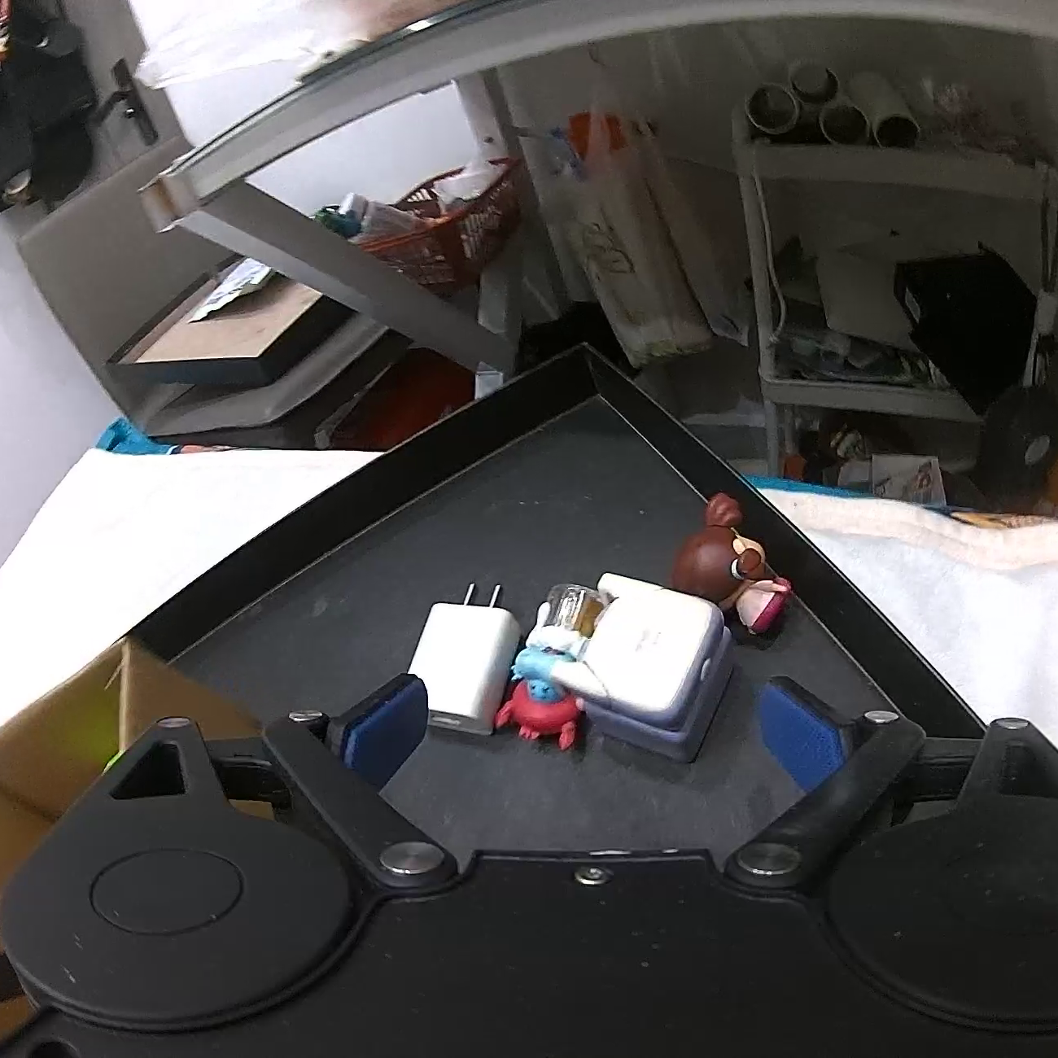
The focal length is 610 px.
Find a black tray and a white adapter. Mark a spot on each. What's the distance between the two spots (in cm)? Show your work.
Black tray: at (558, 479), depth ≈ 28.5 cm
White adapter: at (463, 655), depth ≈ 21.6 cm
Gap in the image plane ≈ 7.7 cm
Depth gap = 28.5 − 21.6 = 6.9 cm
Straight-line distance = √(gap in the image plane² + depth gap²) = √(7.7² + 6.9²) = 10.3 cm
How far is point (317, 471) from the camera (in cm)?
35.0
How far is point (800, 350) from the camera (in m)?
0.558
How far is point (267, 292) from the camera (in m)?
0.669
